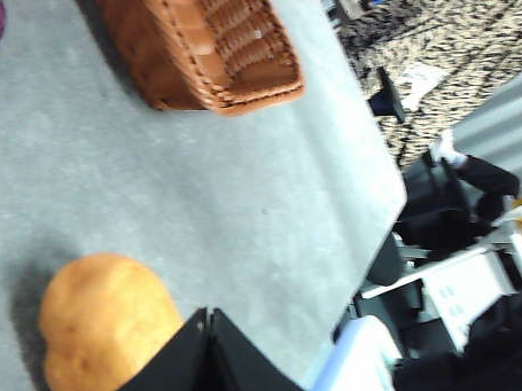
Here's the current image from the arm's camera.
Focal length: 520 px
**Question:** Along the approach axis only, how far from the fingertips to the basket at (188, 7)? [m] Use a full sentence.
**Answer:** The fingertips would draw even with the basket at (188, 7) after a forward move of 0.38 m.

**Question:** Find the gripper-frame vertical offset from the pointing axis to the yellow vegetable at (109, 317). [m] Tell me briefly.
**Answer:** The gripper should go 0.04 m down.

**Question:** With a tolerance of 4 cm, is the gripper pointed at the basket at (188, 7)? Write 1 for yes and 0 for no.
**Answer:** 0

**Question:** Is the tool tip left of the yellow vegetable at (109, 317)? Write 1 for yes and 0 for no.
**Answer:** 0

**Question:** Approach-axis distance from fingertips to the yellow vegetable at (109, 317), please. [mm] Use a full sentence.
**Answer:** The fingertips would draw even with the yellow vegetable at (109, 317) after a forward move of 68 mm.

